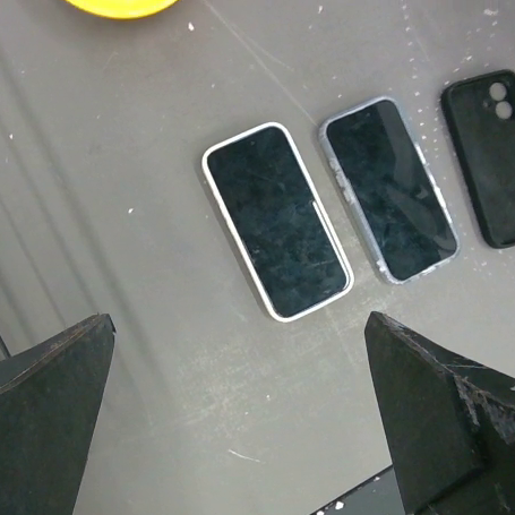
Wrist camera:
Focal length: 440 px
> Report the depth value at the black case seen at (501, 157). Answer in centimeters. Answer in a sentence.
The black case seen at (501, 157) lies at roughly 39.2 cm from the camera.
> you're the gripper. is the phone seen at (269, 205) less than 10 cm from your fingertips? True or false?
false
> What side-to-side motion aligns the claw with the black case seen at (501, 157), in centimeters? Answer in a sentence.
To line the gripper up with the black case seen at (501, 157), it needs to move 23.6 cm right.
